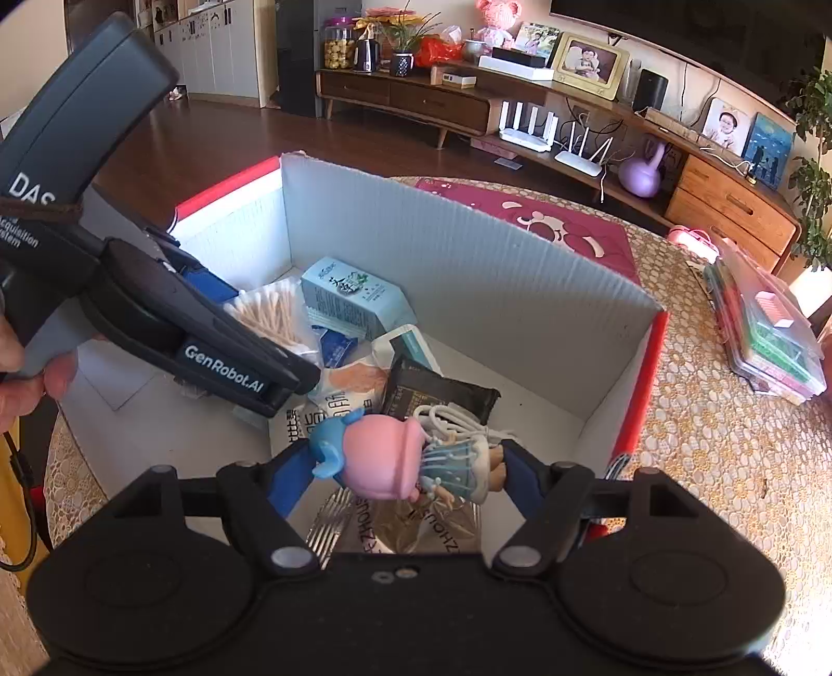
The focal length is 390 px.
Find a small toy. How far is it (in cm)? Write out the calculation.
Position in the image: (379, 456)
Edge pixels: (403, 499), (411, 416)
Size in the image = √((411 − 403)² + (499 − 416)²) = 83 px
Actual size ≈ 2.8 cm
Distance from the camera = focal length × actual size ÷ size in the image = 390 × 2.8 ÷ 83 = 13.2 cm
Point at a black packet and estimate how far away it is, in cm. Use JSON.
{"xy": [414, 386], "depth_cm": 21.5}
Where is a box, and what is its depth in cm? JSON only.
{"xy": [449, 78], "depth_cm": 145.0}
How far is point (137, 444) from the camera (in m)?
0.21
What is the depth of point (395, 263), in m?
0.26
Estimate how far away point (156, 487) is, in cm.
7.2
